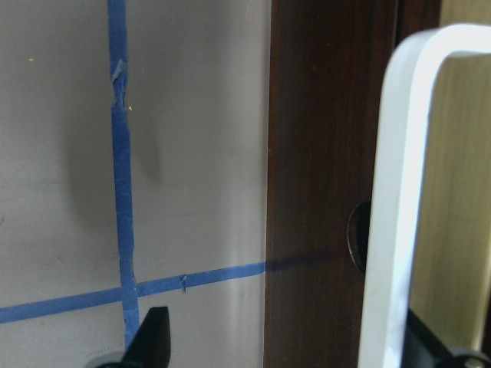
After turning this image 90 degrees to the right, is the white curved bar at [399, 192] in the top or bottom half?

bottom

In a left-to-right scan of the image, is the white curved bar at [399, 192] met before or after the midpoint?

after

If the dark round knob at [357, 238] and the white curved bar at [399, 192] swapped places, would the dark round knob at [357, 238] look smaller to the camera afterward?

no

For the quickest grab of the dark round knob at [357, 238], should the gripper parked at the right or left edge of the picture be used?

right

